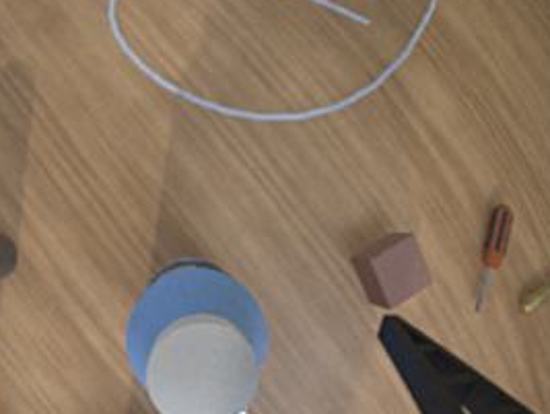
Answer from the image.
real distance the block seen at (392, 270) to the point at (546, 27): 27.2 centimetres
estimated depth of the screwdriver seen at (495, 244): 27.4 centimetres
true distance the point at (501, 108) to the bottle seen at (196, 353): 29.1 centimetres
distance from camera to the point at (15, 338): 21.9 centimetres
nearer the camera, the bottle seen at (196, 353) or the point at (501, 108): The bottle seen at (196, 353)
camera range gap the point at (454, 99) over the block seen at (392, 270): 5.3 centimetres
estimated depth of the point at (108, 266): 23.5 centimetres
